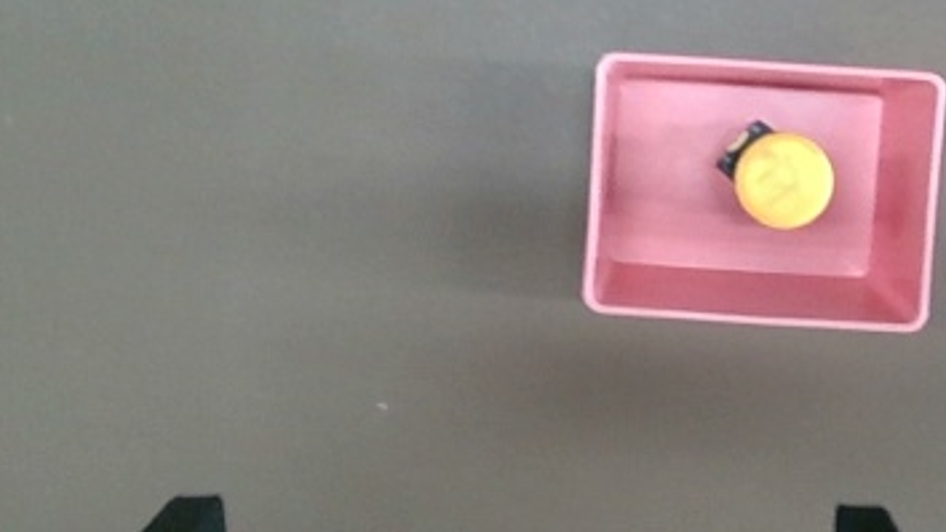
Question: What's the depth to the yellow cap seen at column 781, row 177 in m?
Answer: Roughly 0.411 meters.

Question: The yellow cap seen at column 781, row 177: how wide in m?
Answer: Roughly 0.039 meters.

Question: Taking depth into account, what's the distance between the pink box seen at column 674, row 249 and the yellow cap seen at column 781, row 177 in m?
Answer: Roughly 0.103 meters.

